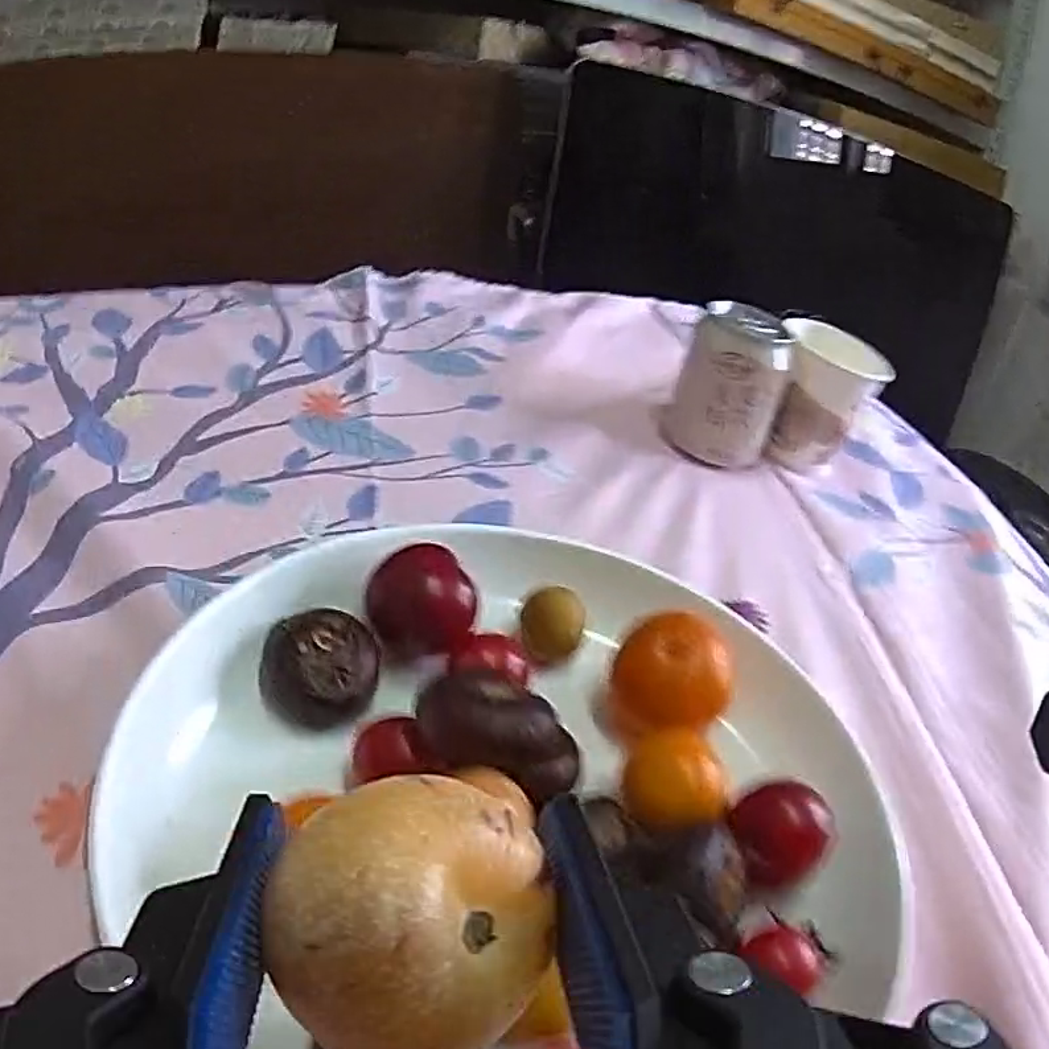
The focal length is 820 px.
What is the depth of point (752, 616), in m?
0.366
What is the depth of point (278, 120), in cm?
94.2
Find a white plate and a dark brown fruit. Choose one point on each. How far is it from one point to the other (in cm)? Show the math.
White plate: at (196, 741), depth ≈ 25.0 cm
Dark brown fruit: at (321, 663), depth ≈ 26.6 cm
Offset in the image plane ≈ 4.6 cm
Depth offset = 26.6 − 25.0 = 1.6 cm
Total distance = √(offset in the image plane² + depth offset²) = √(4.6² + 1.6²) = 4.9 cm
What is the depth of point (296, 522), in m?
0.373
